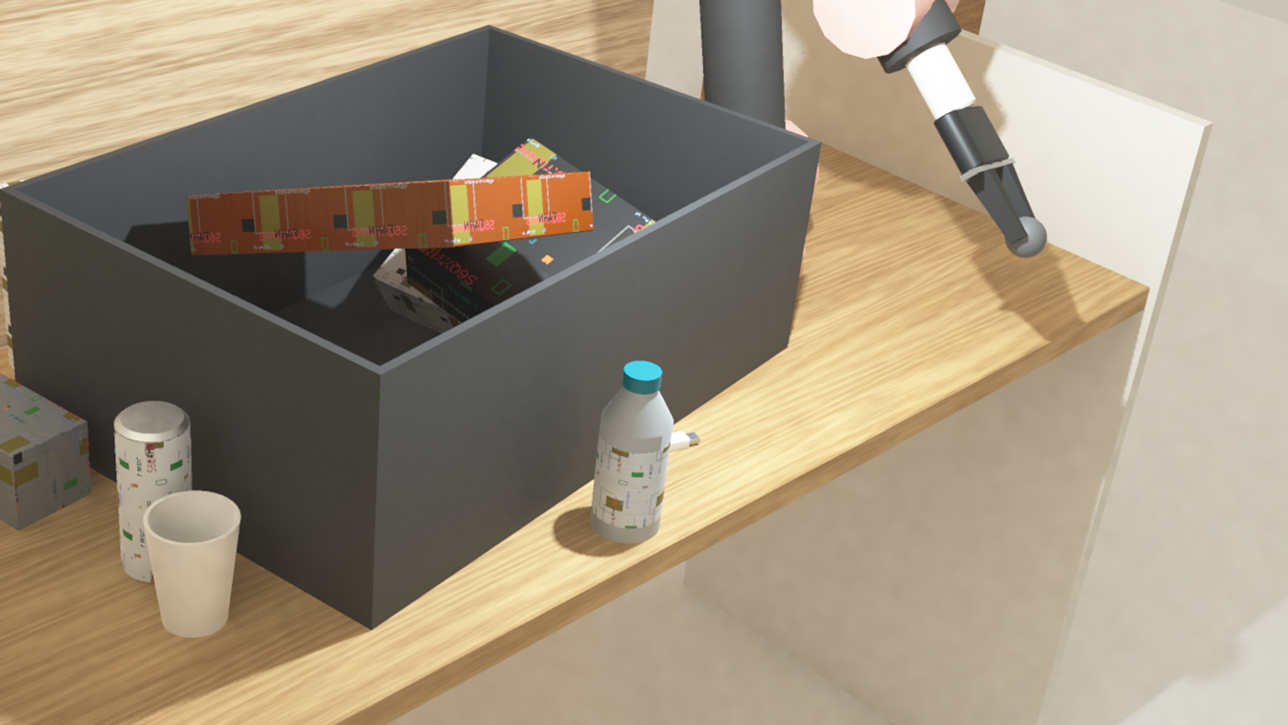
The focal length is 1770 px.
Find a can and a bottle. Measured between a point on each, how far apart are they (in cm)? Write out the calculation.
Can: pixel (148, 473), depth ≈ 127.6 cm
Bottle: pixel (632, 458), depth ≈ 139.8 cm
Offset in the image plane ≈ 34.8 cm
Depth offset = 139.8 − 127.6 = 12.2 cm
Distance = √(offset in the image plane² + depth offset²) = √(34.8² + 12.2²) = 36.9 cm
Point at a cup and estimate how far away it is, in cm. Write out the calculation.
Pixel: (192, 567)
Edge pixels: (178, 635), (195, 491)
Span in pixels = √((195 − 178)² + (635 − 491)²) = 145 px
Real span ≈ 10.4 cm
Distance = focal length × real span ÷ span in pixels = 1770 × 10.4 ÷ 145 = 127.0 cm
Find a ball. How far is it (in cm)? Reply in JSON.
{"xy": [1029, 241], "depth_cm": 168.3}
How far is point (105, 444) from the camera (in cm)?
142.7
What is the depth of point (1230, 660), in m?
2.651
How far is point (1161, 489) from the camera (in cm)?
305.1
